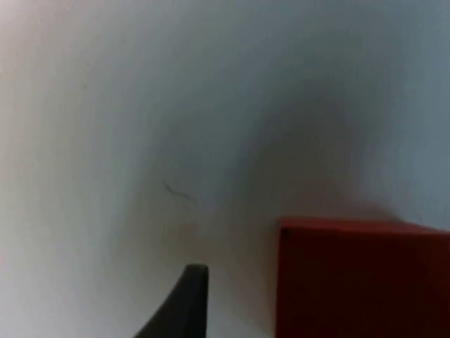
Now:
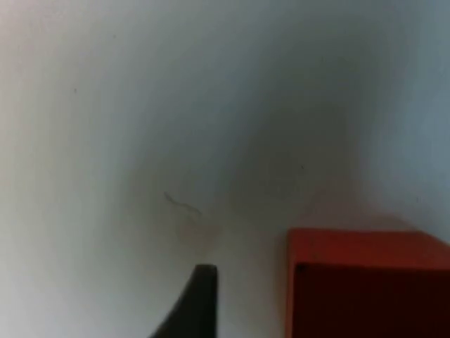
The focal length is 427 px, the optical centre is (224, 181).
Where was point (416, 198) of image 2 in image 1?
[397, 187]
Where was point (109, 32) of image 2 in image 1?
[116, 34]
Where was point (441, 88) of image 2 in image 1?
[418, 86]
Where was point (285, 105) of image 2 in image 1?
[275, 100]
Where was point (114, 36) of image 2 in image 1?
[121, 38]
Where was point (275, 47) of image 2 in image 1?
[267, 49]
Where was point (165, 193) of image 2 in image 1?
[163, 181]
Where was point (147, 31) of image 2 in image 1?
[151, 33]
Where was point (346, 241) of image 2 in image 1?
[331, 222]
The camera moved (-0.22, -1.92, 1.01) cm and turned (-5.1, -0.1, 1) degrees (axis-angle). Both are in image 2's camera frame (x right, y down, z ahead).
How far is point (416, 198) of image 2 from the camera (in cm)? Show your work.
Same point in image 1: (397, 187)
Lens distortion: small
With the camera's turn undone = (397, 187) rotated by (5.1, 0.1, -1) degrees = (398, 146)
Shift in y = 146 − 198 = -52 px
Pixels from centre = 146 − 181 = -35 px
Depth = (focal length × move down − pixels from centre × move ahead) ÷ shift = (427 × (-1.92) − (-35) × 1.01) ÷ (-52) = (-819.84 − (-35.35)) ÷ (-52) = -784.49 ÷ (-52) = 15.1 cm
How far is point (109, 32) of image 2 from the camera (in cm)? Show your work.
Same point in image 1: (116, 34)
Lens distortion: small
With the camera's turn undone = (116, 34) rotated by (5.1, 0.1, -1) degrees = (110, -8)
Shift in y = -8 − 32 = -40 px
Pixels from centre = -8 − 181 = -189 px
Depth = (focal length × move down − pixels from centre × move ahead) ÷ shift = (427 × (-1.92) − (-189) × 1.01) ÷ (-40) = (-819.84 − (-190.89)) ÷ (-40) = -628.95 ÷ (-40) = 15.7 cm
